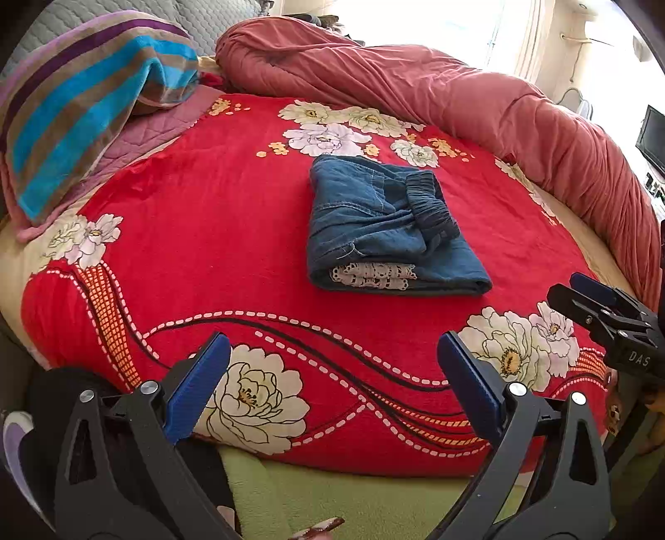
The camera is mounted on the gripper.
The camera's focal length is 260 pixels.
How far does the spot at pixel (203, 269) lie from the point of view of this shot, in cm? roughly 21.2 centimetres
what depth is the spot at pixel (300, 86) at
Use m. roughly 0.587 metres
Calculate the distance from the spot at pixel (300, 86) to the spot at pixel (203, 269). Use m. roughly 0.633 metres
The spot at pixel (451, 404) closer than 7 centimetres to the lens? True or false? false
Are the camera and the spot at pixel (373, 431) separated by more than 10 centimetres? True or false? true
